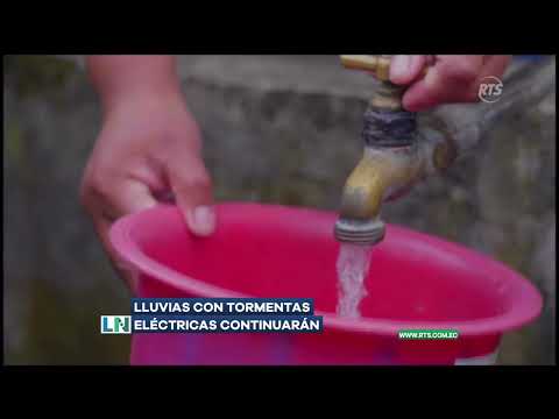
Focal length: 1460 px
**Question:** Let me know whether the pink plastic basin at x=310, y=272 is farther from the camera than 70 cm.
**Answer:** Yes

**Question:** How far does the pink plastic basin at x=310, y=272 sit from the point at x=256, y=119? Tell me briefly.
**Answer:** About 22.8 cm.

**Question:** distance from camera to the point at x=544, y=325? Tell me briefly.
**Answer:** Looks like 100.2 cm.

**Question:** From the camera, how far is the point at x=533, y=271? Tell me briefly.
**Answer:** About 100.4 cm.

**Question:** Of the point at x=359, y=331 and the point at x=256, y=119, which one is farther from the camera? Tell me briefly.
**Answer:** It's the point at x=256, y=119.

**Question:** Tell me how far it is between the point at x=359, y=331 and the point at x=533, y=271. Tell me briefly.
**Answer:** About 26.1 cm apart.

